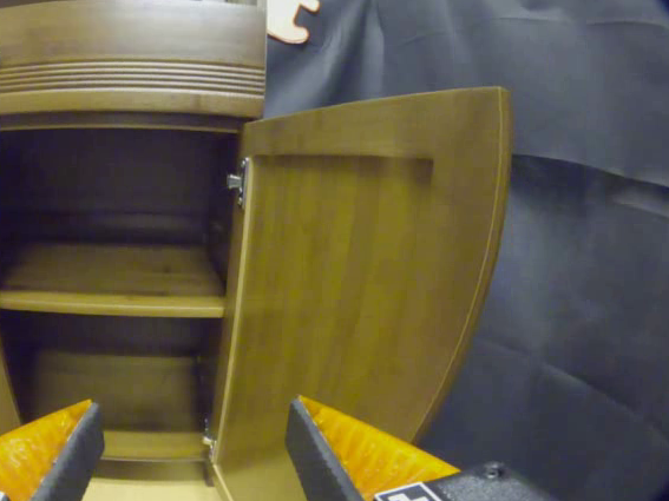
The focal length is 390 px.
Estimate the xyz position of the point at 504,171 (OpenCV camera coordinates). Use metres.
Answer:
(0.070, -0.034, 0.136)

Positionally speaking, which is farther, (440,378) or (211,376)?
(211,376)

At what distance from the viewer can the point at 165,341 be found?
2.211 ft

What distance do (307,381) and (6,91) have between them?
399mm

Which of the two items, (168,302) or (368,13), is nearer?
(168,302)

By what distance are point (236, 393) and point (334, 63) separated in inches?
39.74

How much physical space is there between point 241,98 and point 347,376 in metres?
0.294

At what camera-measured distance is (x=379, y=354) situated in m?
0.196

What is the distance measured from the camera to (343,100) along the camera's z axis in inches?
40.49

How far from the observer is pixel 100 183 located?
0.560 meters

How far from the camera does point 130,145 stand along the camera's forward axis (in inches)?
22.49

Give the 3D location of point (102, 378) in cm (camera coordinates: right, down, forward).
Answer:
(-40.0, 27.1, 54.4)

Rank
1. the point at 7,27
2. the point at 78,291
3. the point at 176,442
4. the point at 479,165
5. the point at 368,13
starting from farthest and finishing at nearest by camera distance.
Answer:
the point at 368,13 > the point at 176,442 > the point at 78,291 > the point at 7,27 > the point at 479,165

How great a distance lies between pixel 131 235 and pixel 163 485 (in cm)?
51.2

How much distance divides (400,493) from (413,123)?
0.164 metres

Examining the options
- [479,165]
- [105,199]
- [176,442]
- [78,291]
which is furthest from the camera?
[105,199]

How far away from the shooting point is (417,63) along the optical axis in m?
0.935

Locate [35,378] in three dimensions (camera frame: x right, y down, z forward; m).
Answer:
(-0.504, 0.269, 0.471)

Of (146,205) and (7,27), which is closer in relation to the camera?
(7,27)

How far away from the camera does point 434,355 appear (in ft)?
0.534

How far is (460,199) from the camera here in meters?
0.153

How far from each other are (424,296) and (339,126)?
123mm

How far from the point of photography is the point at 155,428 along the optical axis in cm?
47.4
